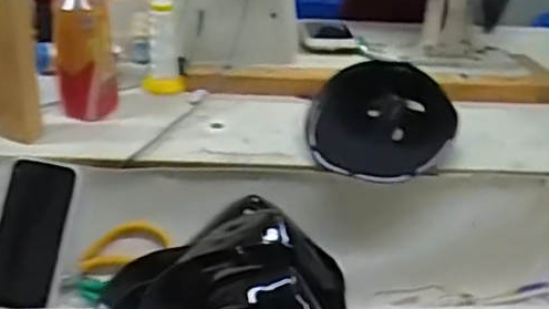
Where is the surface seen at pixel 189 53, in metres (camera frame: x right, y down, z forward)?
(-0.119, -0.142, 0.996)

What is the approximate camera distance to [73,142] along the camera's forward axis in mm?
825

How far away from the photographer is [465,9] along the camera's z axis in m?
1.016

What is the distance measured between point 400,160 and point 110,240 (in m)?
0.343

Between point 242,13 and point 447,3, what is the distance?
301mm

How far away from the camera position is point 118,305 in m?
0.666

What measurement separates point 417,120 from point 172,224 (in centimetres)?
32.3

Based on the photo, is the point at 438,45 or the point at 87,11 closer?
the point at 87,11

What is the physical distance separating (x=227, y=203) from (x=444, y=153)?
0.251m

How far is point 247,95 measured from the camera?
0.924 m

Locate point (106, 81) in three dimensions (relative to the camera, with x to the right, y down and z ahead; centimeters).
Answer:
(-20.5, -8.9, 87.0)

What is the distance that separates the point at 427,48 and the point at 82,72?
49.9 cm

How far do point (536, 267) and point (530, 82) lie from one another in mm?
313

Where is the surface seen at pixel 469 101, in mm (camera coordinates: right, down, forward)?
(322, -87, 1162)

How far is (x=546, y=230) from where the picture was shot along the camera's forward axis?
84.5cm

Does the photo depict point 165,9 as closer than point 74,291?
No

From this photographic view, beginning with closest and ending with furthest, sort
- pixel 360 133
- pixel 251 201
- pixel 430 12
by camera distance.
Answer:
1. pixel 251 201
2. pixel 360 133
3. pixel 430 12

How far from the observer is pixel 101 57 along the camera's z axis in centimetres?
83.9

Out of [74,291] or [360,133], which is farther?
[360,133]

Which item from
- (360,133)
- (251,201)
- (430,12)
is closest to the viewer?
(251,201)

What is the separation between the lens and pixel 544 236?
847 millimetres

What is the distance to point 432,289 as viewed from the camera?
2.654 ft

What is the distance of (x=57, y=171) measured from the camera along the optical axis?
78.4cm
